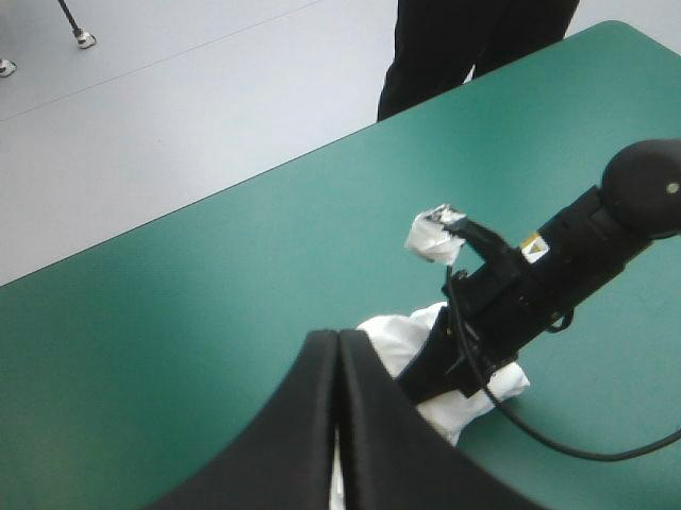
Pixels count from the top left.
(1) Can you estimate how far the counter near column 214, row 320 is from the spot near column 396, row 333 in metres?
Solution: Around 0.205 metres
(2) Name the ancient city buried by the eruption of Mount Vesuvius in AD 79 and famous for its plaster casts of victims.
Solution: Pompeii
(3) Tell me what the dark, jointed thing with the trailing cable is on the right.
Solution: It looks like a black robotic arm with a gripper.
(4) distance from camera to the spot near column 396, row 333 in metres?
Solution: Around 0.550 metres
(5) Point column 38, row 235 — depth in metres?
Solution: Around 1.618 metres
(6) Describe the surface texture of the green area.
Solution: It looks smooth and plain, with no visible pattern.
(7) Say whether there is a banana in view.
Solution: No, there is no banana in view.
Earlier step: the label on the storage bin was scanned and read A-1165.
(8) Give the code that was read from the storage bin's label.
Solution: A-1165
